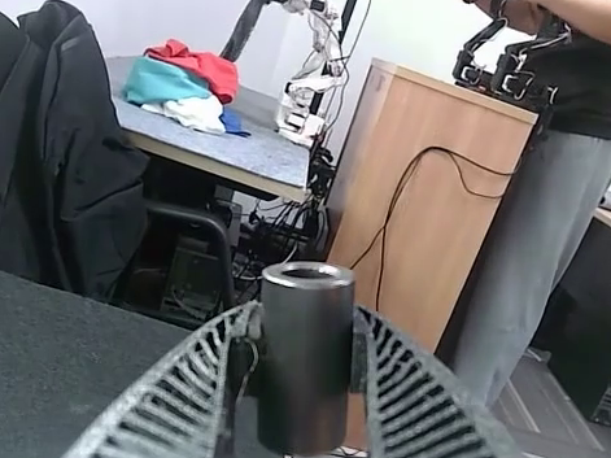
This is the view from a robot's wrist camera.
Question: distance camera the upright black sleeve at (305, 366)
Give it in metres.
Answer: 0.122 m

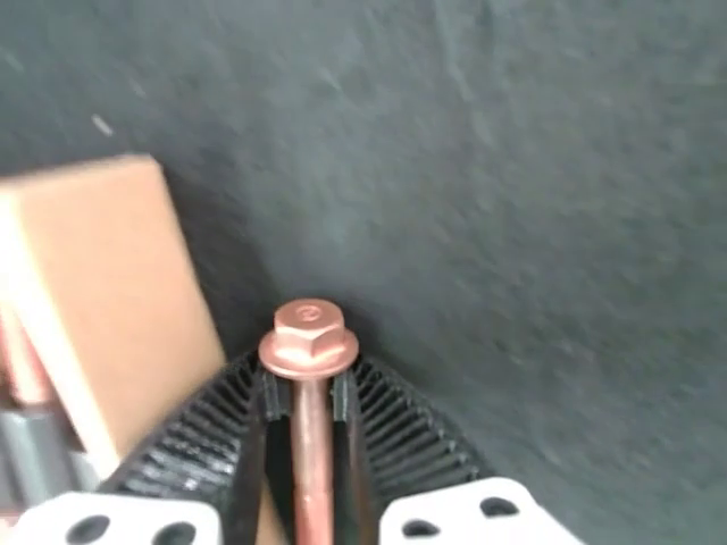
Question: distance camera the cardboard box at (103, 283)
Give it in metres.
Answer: 0.099 m

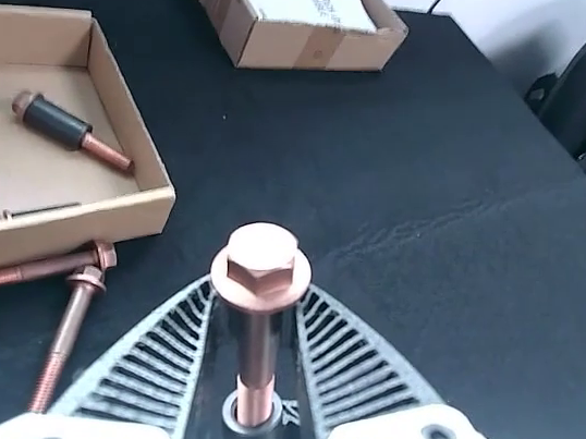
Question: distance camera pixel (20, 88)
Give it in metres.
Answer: 0.327 m

